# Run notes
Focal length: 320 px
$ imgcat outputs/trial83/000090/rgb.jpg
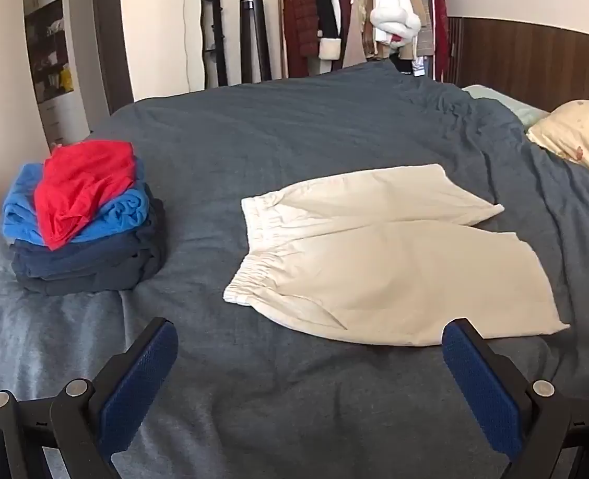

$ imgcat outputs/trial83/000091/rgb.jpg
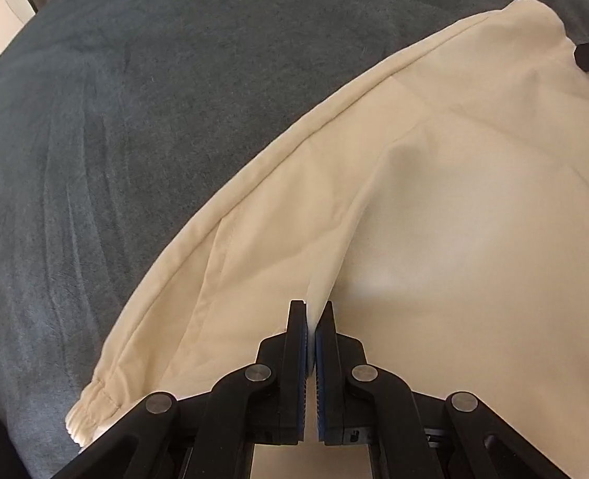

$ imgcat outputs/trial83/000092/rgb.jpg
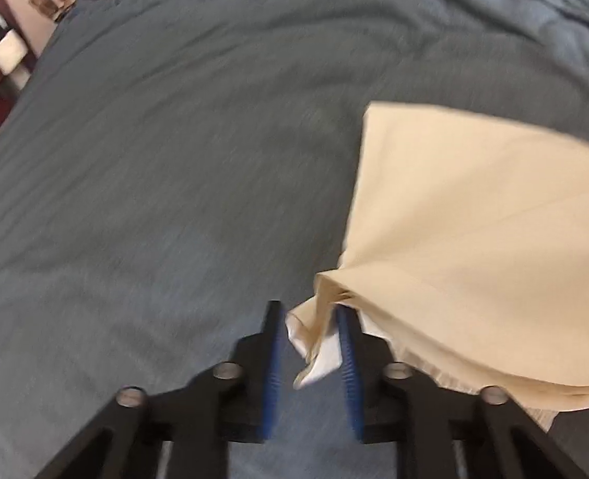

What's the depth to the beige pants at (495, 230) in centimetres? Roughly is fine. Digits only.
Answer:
15
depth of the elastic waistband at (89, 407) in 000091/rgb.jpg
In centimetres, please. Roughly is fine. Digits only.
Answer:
13
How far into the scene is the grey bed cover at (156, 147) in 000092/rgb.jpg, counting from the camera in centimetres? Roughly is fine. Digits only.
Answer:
31
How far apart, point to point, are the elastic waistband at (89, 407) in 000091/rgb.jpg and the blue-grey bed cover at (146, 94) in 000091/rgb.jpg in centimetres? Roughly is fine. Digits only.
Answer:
21
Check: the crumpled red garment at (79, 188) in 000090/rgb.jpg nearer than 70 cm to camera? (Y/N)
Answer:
Y.
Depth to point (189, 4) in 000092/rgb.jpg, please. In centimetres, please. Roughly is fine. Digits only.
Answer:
47
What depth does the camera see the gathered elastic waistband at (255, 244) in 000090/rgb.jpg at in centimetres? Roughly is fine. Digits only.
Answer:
47
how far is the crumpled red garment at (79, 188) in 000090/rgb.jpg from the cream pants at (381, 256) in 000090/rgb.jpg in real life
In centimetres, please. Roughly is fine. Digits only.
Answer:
42
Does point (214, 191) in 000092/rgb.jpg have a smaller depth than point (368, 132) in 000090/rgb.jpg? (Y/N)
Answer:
Y.
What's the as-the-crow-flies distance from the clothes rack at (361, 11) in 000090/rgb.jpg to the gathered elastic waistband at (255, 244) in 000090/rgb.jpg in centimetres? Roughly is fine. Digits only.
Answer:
157
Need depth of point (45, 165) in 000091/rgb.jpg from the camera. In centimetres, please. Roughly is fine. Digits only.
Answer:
22
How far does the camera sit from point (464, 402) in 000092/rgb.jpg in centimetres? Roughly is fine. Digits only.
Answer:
6
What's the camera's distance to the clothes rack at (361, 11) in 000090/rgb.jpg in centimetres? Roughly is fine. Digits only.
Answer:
138
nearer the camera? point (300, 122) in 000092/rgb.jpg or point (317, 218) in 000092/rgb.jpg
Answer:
point (317, 218) in 000092/rgb.jpg
